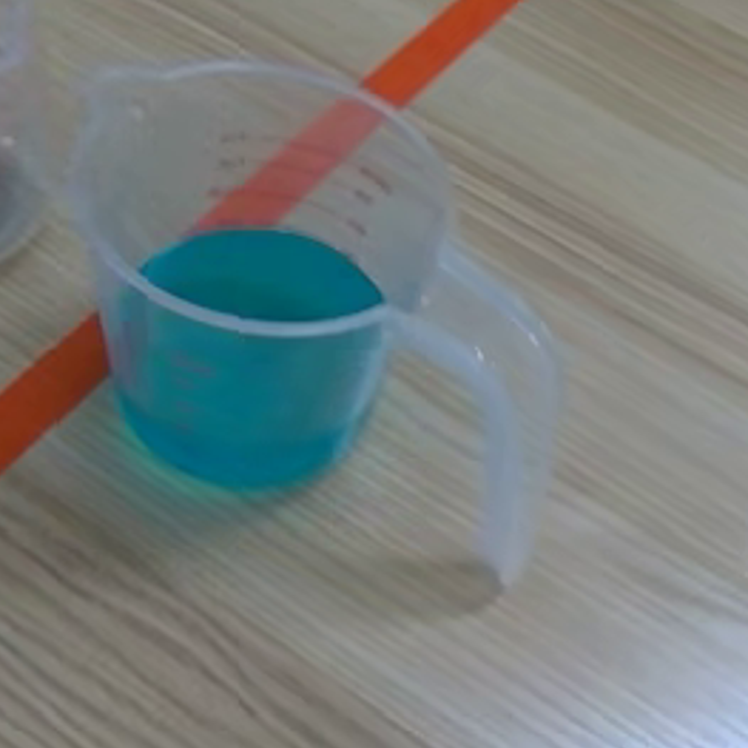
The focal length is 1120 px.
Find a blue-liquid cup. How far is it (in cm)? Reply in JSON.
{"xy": [260, 209], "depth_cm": 33.3}
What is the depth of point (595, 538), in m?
0.336
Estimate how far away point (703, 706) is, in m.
0.313
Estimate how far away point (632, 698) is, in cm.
31.2
